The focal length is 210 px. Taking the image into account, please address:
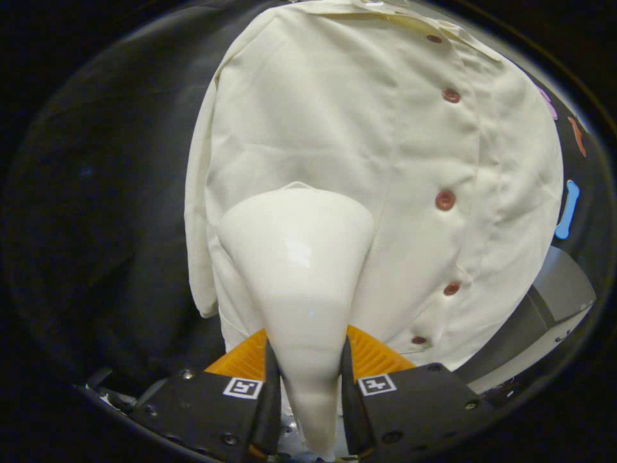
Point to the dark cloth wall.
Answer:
(108, 193)

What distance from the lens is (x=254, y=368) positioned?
3.01 inches

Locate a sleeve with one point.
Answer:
(198, 257)

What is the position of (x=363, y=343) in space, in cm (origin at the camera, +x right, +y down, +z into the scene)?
(3.1, 7.3, 9.9)

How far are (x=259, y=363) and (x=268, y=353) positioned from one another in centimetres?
1.0

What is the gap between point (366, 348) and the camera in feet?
0.31

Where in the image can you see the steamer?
(298, 283)

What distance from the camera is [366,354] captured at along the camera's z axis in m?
0.09

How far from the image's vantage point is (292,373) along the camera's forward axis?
8.7 centimetres

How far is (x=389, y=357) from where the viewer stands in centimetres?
8.0

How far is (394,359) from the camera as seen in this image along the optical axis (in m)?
0.08

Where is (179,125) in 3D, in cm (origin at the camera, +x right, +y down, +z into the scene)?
(-25.2, -23.7, 29.0)

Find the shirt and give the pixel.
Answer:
(346, 161)

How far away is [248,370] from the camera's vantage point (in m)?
0.07

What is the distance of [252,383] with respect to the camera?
0.191 feet
